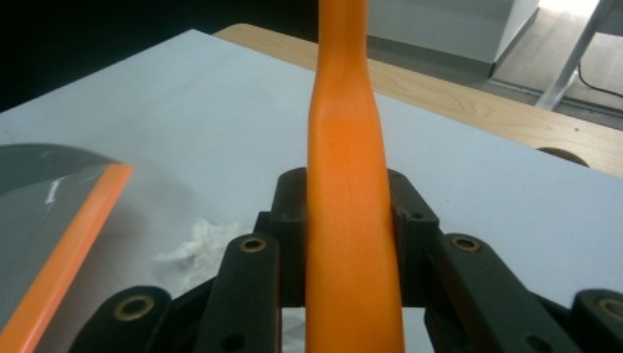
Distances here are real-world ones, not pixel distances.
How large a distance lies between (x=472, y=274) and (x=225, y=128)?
1.006ft

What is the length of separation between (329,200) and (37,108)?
18.40 inches

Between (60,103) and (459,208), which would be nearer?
(459,208)

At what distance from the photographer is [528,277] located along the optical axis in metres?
0.202

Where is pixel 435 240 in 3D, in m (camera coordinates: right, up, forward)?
(0.029, -0.015, 0.075)

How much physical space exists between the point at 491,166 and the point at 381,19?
160.6 cm

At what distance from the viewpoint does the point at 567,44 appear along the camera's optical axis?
1.632m

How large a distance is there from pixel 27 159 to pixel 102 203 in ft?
0.230

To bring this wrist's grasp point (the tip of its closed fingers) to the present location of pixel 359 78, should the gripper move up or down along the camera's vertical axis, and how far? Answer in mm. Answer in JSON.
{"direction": "up", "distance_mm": 42}

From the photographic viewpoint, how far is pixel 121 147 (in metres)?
0.326

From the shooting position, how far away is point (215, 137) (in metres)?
0.325

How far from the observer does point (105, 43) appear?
1.603ft

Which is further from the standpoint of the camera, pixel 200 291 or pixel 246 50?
pixel 246 50

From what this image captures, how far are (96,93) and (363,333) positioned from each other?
46.2 centimetres

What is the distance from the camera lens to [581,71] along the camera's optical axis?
144.5 centimetres

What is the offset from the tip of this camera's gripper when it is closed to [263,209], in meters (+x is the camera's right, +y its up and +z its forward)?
(-0.047, -0.020, 0.145)

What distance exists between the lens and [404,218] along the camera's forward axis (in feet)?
0.251

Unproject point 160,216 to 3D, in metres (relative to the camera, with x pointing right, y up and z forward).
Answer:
(-0.123, -0.033, 0.260)

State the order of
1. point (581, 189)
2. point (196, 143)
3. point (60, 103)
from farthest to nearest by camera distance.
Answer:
point (60, 103), point (196, 143), point (581, 189)

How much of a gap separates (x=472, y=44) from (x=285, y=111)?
145.0cm

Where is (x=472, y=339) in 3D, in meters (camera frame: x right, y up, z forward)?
(0.027, -0.027, 0.053)

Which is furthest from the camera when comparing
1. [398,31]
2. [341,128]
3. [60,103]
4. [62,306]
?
[398,31]

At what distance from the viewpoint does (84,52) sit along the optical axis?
466mm

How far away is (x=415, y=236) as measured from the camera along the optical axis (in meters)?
0.075

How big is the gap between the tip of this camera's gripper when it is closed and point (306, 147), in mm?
196

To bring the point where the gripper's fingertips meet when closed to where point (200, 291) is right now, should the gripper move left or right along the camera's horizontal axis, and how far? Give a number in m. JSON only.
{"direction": "left", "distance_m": 0.033}
